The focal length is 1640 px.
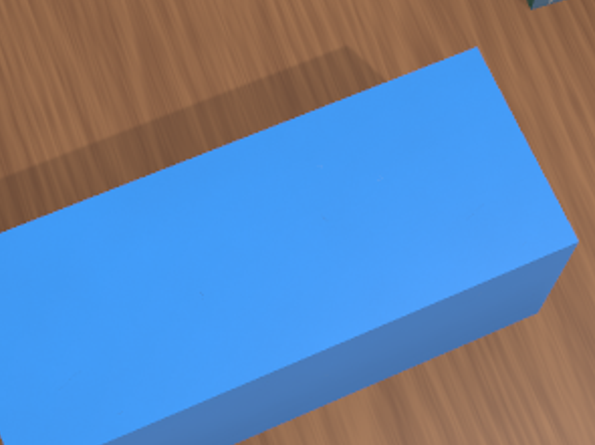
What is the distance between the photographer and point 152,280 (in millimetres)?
409

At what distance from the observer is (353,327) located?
0.41 metres

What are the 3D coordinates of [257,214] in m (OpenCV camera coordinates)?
(-0.010, -0.002, 0.415)

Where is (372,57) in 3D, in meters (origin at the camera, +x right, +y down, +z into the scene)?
(0.023, -0.051, 0.502)

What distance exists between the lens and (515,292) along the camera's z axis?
438 mm

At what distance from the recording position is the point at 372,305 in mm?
408

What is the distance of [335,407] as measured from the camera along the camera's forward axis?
0.47 m

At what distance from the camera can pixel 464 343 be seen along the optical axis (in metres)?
0.47

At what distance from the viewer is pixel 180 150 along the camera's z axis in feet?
1.61

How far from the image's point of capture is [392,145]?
0.42 metres

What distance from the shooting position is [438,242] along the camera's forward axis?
414mm
